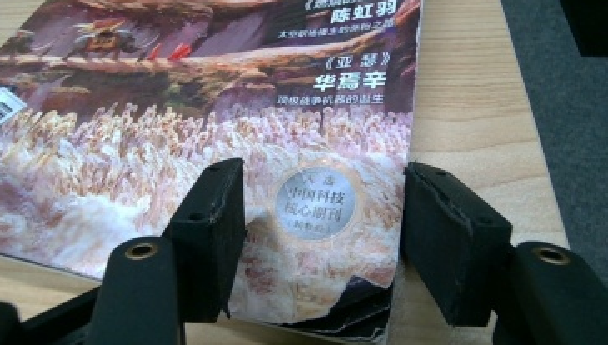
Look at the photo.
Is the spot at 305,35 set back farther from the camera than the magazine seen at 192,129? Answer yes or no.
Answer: yes
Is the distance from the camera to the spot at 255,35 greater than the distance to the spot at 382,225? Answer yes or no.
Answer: yes
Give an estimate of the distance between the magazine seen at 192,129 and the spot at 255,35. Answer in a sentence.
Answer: The distance separating the magazine seen at 192,129 and the spot at 255,35 is roughly 56 millimetres.
